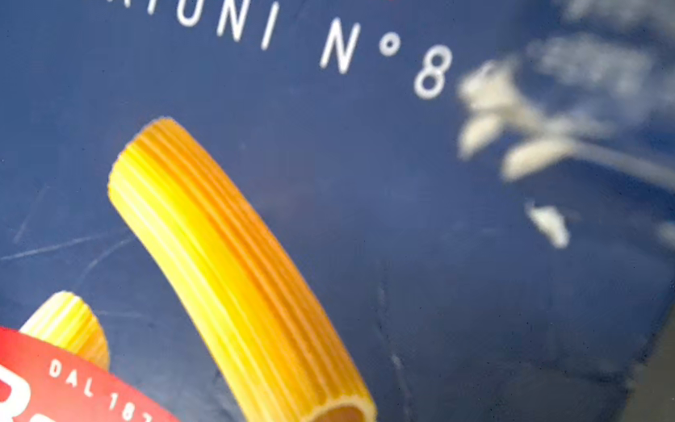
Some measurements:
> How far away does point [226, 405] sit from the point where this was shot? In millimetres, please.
I'd say 76 millimetres.
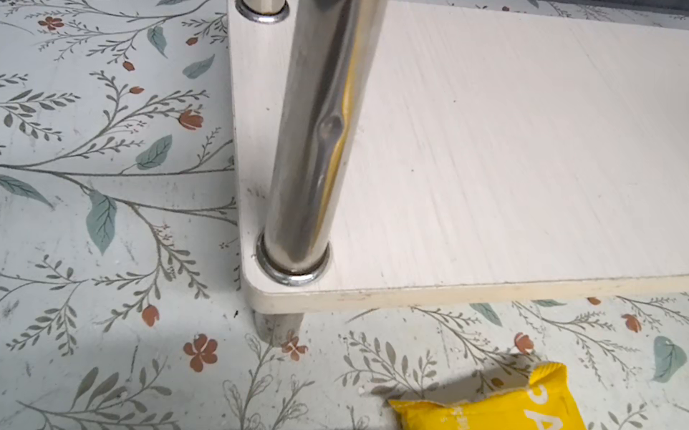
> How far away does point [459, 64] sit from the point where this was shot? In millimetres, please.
I'd say 295 millimetres.
